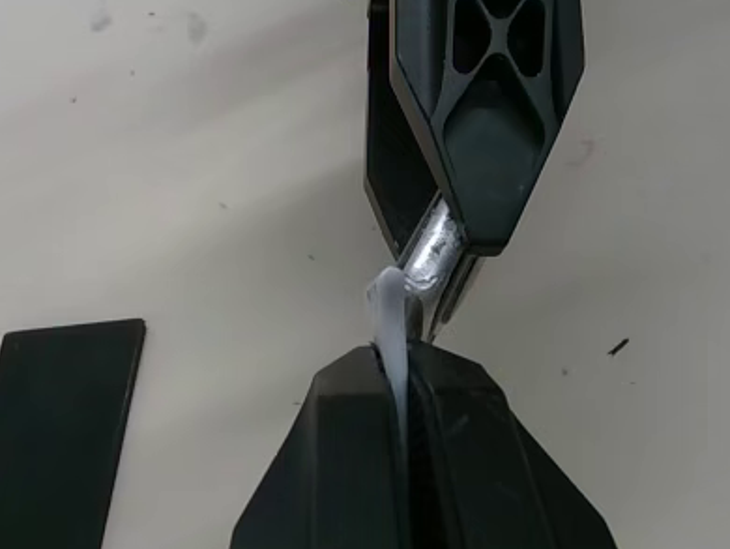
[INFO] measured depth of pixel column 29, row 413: 0.247 m.
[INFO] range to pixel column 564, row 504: 0.066 m.
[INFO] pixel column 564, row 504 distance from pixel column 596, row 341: 0.128 m.
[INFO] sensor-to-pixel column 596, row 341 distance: 0.188 m.
